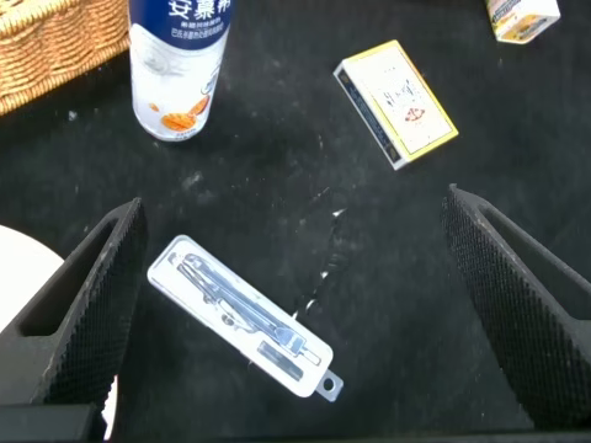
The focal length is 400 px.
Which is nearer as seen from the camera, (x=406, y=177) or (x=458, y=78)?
(x=406, y=177)

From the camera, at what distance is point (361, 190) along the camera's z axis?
311 mm

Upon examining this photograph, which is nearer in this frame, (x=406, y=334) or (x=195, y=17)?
(x=195, y=17)

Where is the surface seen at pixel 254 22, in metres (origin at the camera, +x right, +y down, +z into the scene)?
(-0.034, -0.163, 0.322)

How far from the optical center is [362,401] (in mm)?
264

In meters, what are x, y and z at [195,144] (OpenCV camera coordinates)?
(-0.071, -0.054, 0.275)

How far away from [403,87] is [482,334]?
7.96 inches

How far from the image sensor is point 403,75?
336 millimetres

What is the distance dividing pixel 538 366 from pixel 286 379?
17.8 centimetres

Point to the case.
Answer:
(239,313)

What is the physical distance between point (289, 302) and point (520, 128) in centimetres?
28.4

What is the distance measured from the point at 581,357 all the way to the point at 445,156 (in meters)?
0.30

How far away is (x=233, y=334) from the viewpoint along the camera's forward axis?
23.8cm

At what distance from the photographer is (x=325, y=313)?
0.27 meters

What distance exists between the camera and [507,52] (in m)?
0.41

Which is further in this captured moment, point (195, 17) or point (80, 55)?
point (80, 55)

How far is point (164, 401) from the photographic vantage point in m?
0.22

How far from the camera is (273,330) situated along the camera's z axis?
0.25 m
